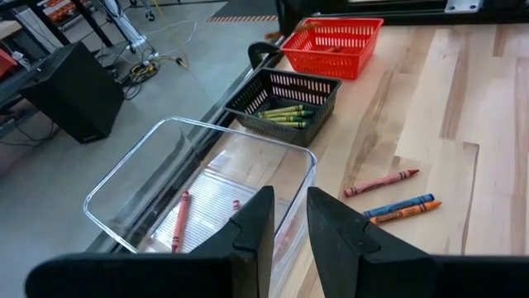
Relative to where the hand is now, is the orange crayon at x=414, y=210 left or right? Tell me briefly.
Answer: My answer: right.
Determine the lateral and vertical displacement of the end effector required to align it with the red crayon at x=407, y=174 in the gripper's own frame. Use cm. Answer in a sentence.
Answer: It's 15.7 cm to the right and 7.9 cm down in the gripper's frame.
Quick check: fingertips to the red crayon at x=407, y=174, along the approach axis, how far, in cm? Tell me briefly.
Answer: Roughly 19.4 cm ahead of the tips.
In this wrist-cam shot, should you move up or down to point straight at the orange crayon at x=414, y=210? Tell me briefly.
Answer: Nudge it down.
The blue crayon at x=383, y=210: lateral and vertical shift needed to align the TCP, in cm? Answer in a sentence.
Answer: The move is 11.9 cm to the right and 10.9 cm down.
